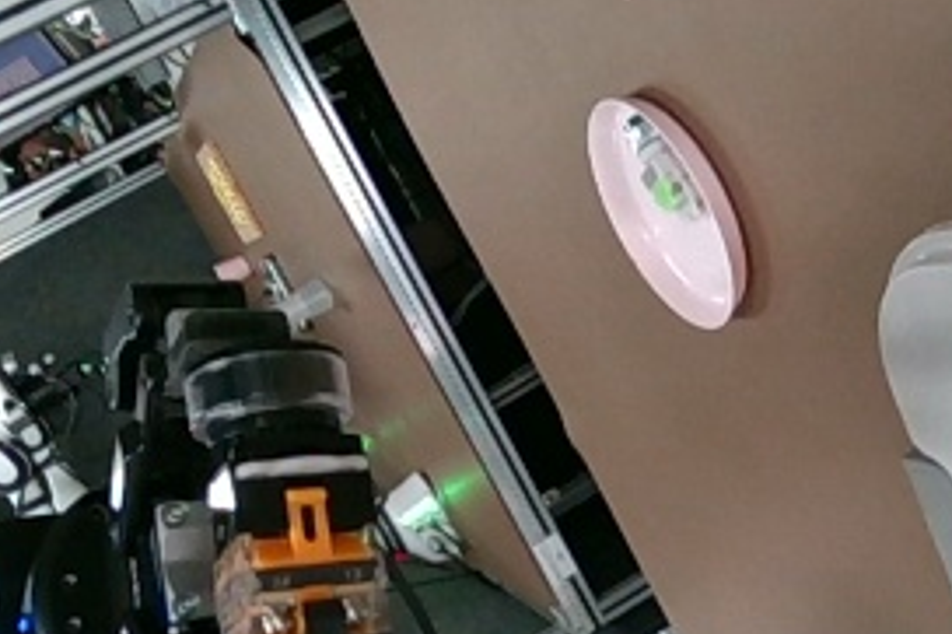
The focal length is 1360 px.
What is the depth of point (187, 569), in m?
0.39
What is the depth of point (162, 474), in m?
0.40
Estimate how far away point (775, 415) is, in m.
1.05
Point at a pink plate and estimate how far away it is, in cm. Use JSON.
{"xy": [663, 190], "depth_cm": 96.2}
